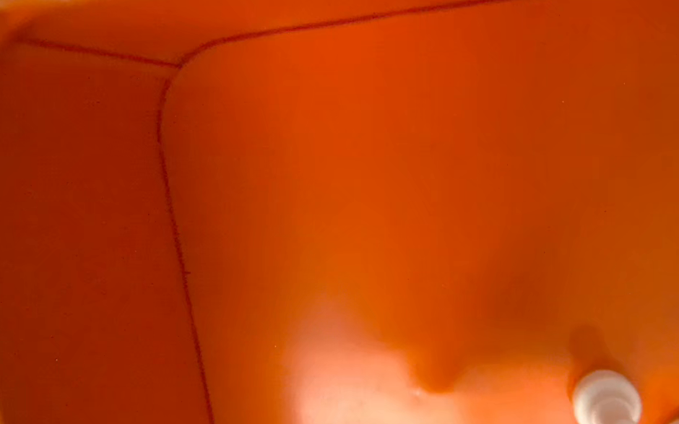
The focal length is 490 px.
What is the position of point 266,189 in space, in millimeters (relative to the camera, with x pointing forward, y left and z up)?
(122, 17, 5)

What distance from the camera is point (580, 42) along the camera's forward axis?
100 mm

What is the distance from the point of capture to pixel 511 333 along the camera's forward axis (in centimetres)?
11.5

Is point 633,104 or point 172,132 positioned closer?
point 633,104

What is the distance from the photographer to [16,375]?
83 millimetres

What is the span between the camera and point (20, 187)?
87 millimetres

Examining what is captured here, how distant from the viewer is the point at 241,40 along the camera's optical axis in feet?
0.39

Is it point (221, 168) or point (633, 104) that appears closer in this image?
point (633, 104)

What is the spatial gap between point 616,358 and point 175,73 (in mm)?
125

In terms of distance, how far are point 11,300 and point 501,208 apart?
0.09 metres

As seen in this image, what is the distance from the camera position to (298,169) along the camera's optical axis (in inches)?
4.71

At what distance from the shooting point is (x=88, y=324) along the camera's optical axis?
3.89 inches

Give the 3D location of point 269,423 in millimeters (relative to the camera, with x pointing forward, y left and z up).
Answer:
(134, 17, -53)

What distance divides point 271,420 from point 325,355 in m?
0.02

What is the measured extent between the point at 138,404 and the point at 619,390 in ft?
0.35

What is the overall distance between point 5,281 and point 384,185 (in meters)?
0.07

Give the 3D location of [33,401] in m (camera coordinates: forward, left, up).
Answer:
(0.086, 0.048, -0.028)

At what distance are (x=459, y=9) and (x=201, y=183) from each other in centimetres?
7.2

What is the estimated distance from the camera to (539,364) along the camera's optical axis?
0.12 m

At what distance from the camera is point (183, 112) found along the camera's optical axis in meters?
0.12
